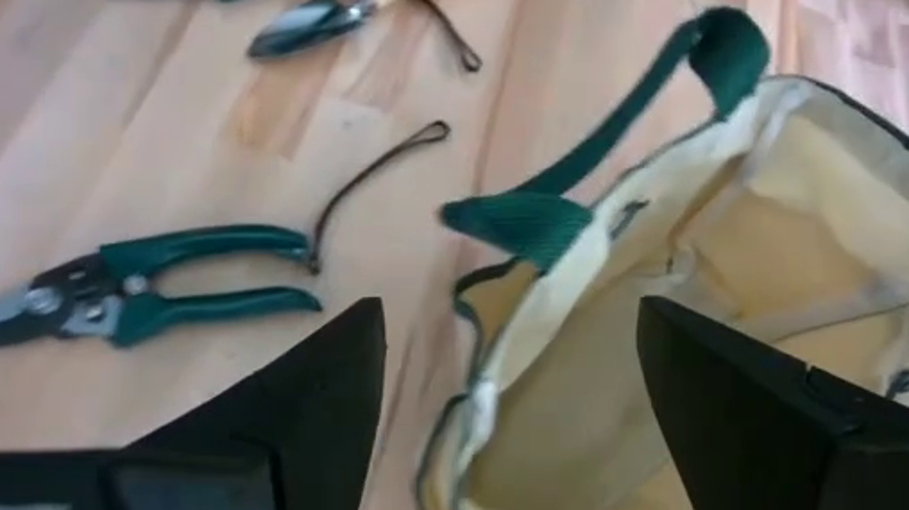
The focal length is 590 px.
* **distance camera to the thin metal blade located at (319, 18):** 34.8 cm
* **the thin metal blade located at (319, 18) left or right of hand:** left
* **tool tip to the bag located at (791, 222):** 18.3 cm
* **fingers-to-thin metal blade located at (319, 18) vertical offset, tool frame:** 5.1 cm up
